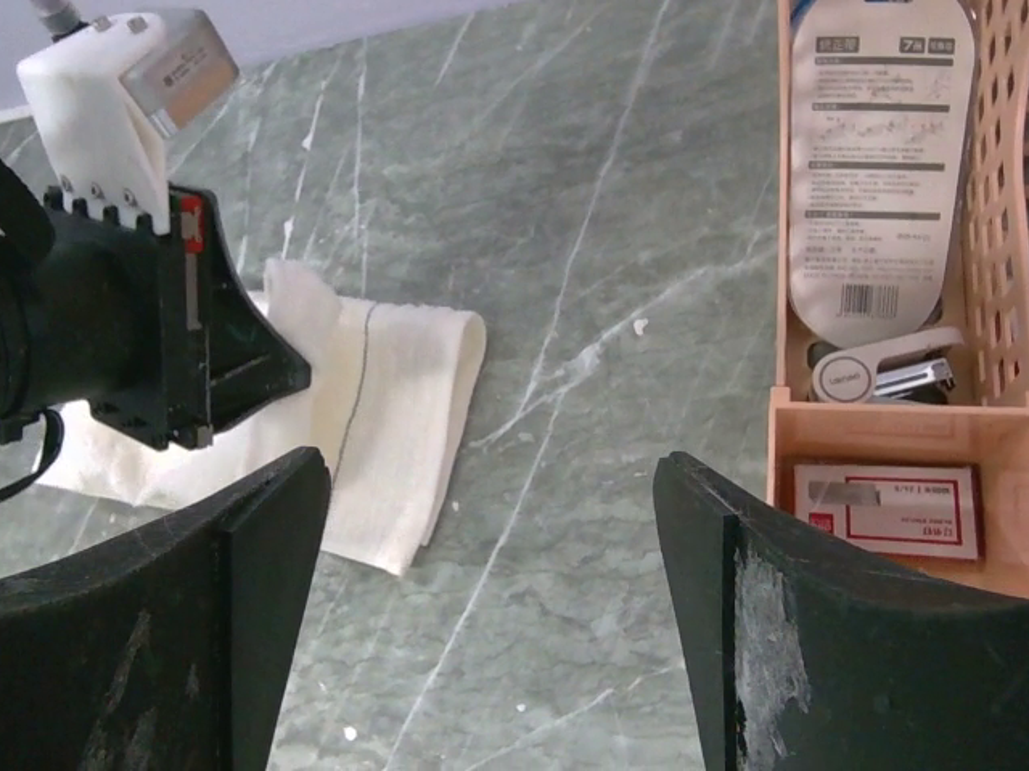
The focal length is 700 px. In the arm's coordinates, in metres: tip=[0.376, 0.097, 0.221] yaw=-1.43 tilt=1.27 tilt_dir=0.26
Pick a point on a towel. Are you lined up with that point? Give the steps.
Towel: pixel (396, 354)
Going straight down, the gripper lands at: (664, 573)
Error right in the picture ~ -0.148 m
Error up in the picture ~ 0.131 m
Picture right, in the arm's axes = (cos(yaw), sin(yaw)) = (cos(-1.43), sin(-1.43)) = (0.140, -0.990)
Picture up, in the arm's axes = (-sin(yaw), cos(yaw)) = (0.990, 0.140)
Move = error right * picture right + error up * picture up = -0.148 * (0.140, -0.990) + 0.131 * (0.990, 0.140) = (0.109, 0.165) m
Target = tip + move = (0.376, 0.097) + (0.109, 0.165) = (0.485, 0.262) m
Length of the move = sqrt(0.109**2 + 0.165**2) = 0.198 m
Lined up (within 0.02 m)? 0.198 >= 0.02, so no
